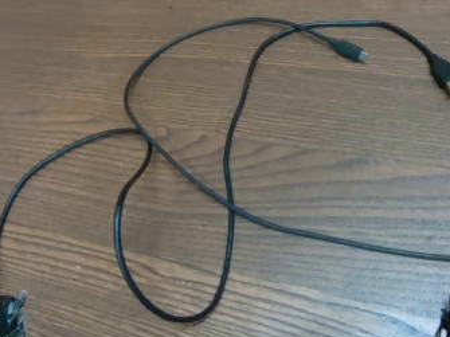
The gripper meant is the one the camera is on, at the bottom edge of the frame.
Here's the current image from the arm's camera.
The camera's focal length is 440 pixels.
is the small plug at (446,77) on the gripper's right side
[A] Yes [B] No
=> A
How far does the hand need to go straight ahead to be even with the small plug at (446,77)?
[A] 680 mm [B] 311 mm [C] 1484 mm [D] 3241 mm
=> B
